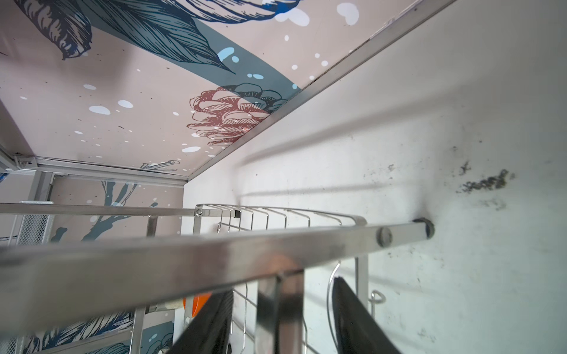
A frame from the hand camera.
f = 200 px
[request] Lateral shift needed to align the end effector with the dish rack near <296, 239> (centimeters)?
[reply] 0.6 centimeters to the right
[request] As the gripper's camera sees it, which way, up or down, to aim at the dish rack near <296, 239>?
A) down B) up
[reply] B) up
